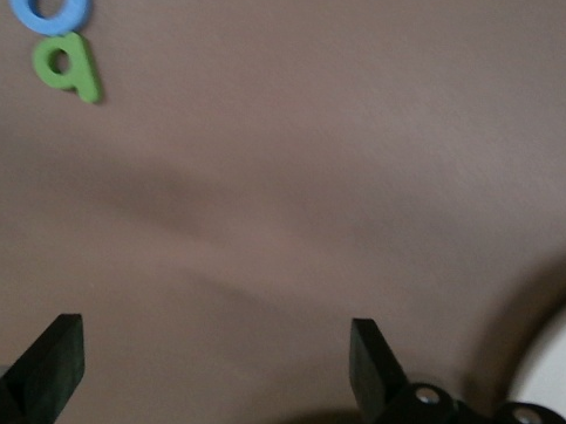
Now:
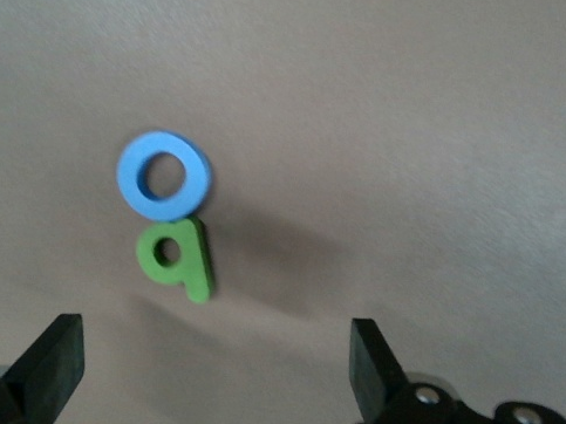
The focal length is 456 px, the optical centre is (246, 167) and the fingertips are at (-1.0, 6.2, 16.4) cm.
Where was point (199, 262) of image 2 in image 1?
[87, 69]
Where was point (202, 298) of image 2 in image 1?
[93, 98]
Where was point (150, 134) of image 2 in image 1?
out of view
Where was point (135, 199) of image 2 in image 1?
[27, 17]
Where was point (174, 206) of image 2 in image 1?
[61, 22]
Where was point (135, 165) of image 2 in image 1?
out of view
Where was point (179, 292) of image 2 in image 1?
[73, 94]
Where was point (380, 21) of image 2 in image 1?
out of view
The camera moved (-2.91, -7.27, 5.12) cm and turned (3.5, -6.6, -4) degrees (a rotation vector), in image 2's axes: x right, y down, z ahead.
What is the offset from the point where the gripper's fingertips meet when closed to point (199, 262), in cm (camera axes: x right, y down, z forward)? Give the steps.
Same point in image 1: (87, 69)
Lens distortion: small
Without the rotation = (87, 69) rotated by (-3.5, 6.6, 4) degrees = (151, 92)
Parallax in y = 92 - 262 = -170 px
Pixels from centre = 92 - 167 = -75 px
Depth = (focal length * move down - pixels from centre * move ahead) / parallax = (456 * (-7.27) - (-75) * 5.12) / (-170) = (-3315.12 - (-384)) / (-170) = -2931.12 / (-170) = 17.2 cm
Right of the camera = (x - centre x) * depth / focal length = (199 - 246) * 17.2 / 456 = -1.8 cm
Down from the camera = (y - centre y) * depth / focal length = (262 - 167) * 17.2 / 456 = 3.6 cm
Offset = (right, down, depth) - fingertips = (-1.8, 3.6, 17.2) - (-1.0, 6.2, 16.4) = (-0.8, -2.6, 0.8) cm
If I closed now, would that point be between the fingertips? no
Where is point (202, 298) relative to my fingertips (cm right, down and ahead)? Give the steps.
Same point in image 1: (93, 98)
Lens distortion: small
Without the rotation = (93, 98) rotated by (-3.5, 6.6, 4) degrees = (154, 120)
Parallax in y = 120 - 298 = -178 px
Pixels from centre = 120 - 167 = -47 px
Depth = (focal length * move down - pixels from centre * move ahead) / parallax = (456 * (-7.27) - (-47) * 5.12) / (-178) = (-3315.12 - (-240.64)) / (-178) = -3074.48 / (-178) = 17.3 cm
Right of the camera = (x - centre x) * depth / focal length = (202 - 246) * 17.3 / 456 = -1.7 cm
Down from the camera = (y - centre y) * depth / focal length = (298 - 167) * 17.3 / 456 = 5.0 cm
Offset = (right, down, depth) - fingertips = (-1.7, 5.0, 17.3) - (-1.0, 6.2, 16.4) = (-0.7, -1.2, 0.9) cm
If I closed now, would that point be between the fingertips? maybe
